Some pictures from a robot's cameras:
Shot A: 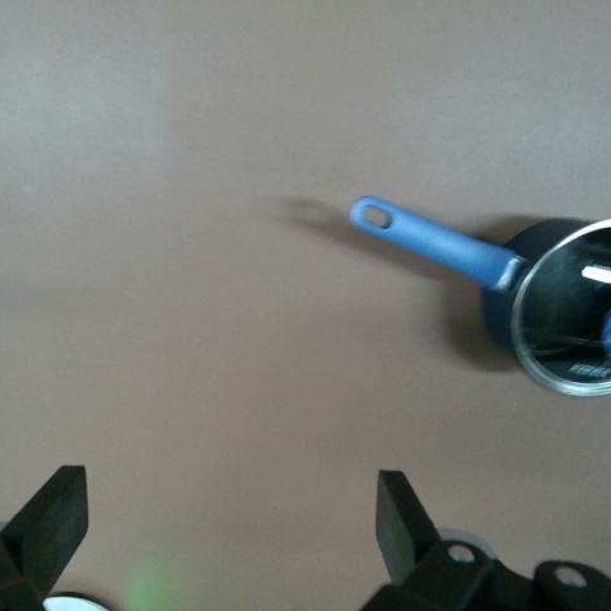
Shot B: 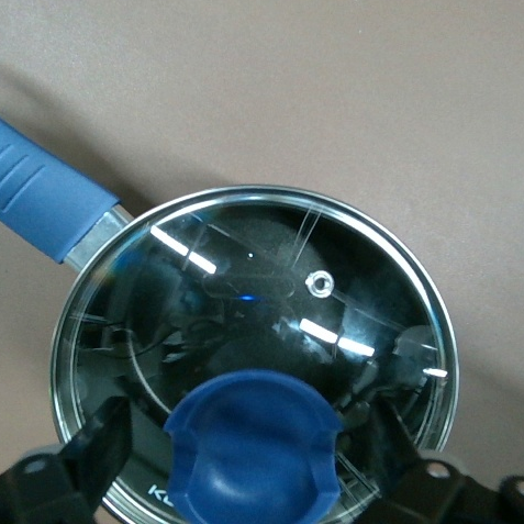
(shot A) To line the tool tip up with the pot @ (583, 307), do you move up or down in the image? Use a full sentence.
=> For the jaws to point directly at the pot @ (583, 307), the camera frame direction is up.
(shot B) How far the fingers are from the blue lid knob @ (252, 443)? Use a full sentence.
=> The Euclidean distance from the gripper fingertips to the blue lid knob @ (252, 443) is 3 centimeters.
